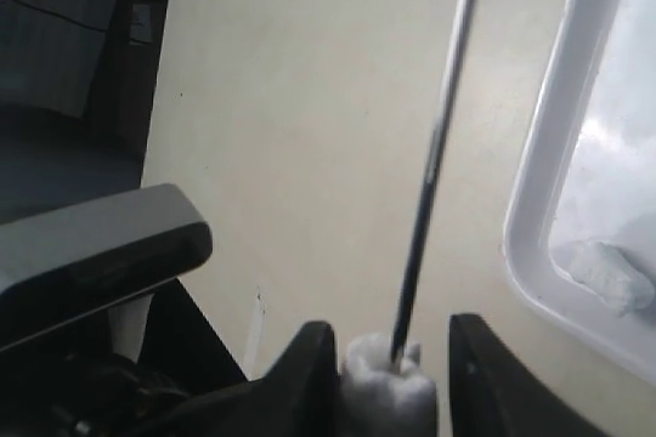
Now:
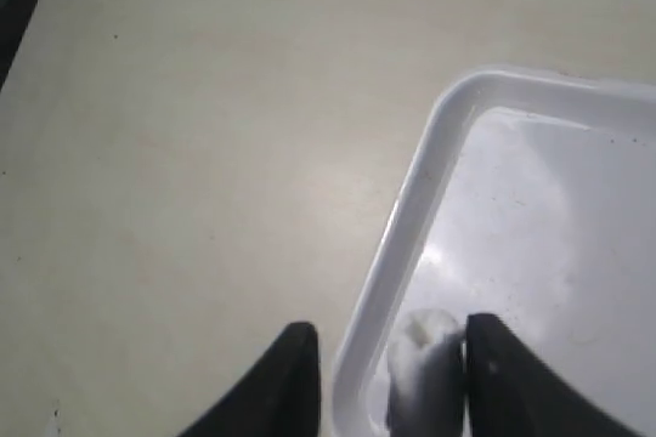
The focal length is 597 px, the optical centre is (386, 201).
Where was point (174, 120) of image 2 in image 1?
[315, 2]
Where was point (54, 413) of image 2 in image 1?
[257, 297]
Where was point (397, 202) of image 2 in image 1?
[562, 19]
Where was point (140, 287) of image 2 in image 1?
[310, 172]
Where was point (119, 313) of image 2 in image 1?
[296, 200]
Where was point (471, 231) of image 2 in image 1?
out of view
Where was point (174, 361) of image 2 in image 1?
[350, 236]
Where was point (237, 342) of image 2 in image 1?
[406, 209]
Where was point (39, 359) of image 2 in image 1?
[238, 252]
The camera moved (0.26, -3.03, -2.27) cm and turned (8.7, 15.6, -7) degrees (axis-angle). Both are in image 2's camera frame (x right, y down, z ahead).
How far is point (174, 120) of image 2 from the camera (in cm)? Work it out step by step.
In image 1: (315, 2)
Lens distortion: small
With the camera's turn undone = (315, 2) rotated by (-8.7, -15.6, 7) degrees = (168, 72)
Shift in y = 72 - 120 = -48 px
Pixels from centre = 72 - 201 = -129 px
Depth = (focal length × move down - pixels from centre × move ahead) / shift = (597 × (-3.03) - (-129) × (-2.27)) / (-48) = (-1808.91 - 292.83) / (-48) = -2101.74 / (-48) = 43.8 cm
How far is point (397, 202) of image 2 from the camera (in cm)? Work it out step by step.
In image 1: (562, 19)
Lens distortion: small
With the camera's turn undone = (562, 19) rotated by (-8.7, -15.6, 7) degrees = (406, 132)
Shift in y = 132 - 202 = -70 px
Pixels from centre = 132 - 201 = -69 px
Depth = (focal length × move down - pixels from centre × move ahead) / shift = (597 × (-3.03) - (-69) × (-2.27)) / (-70) = (-1808.91 - 156.63) / (-70) = -1965.54 / (-70) = 28.1 cm
